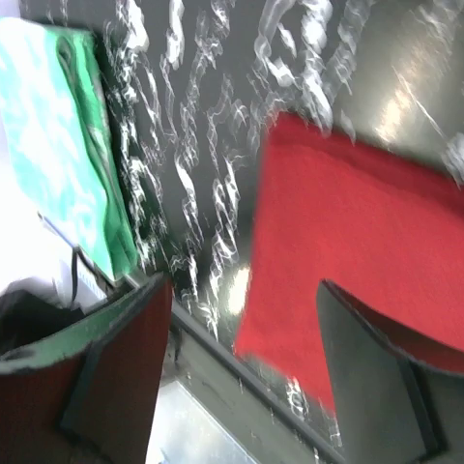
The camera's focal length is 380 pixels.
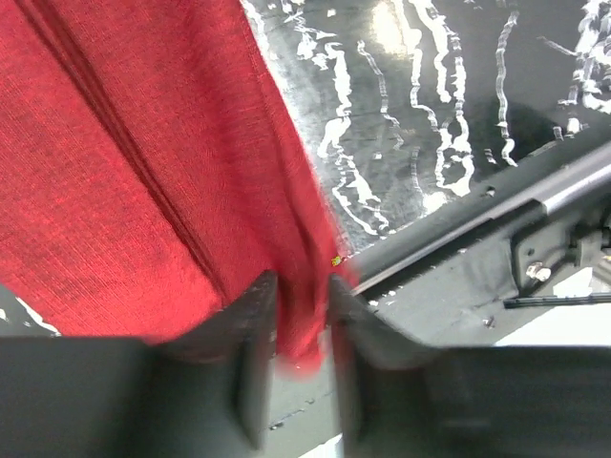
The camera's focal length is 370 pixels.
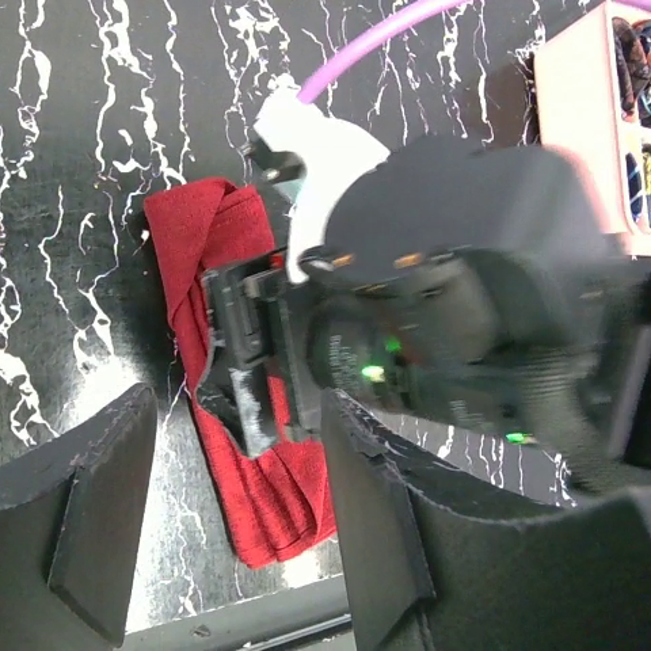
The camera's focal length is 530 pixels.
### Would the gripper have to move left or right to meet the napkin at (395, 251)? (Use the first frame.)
Right

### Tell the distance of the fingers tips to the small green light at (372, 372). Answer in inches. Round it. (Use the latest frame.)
Roughly 4 in

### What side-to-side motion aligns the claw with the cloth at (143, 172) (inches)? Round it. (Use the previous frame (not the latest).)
3 in left

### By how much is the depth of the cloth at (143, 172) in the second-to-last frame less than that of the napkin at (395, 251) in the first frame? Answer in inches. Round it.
3 in

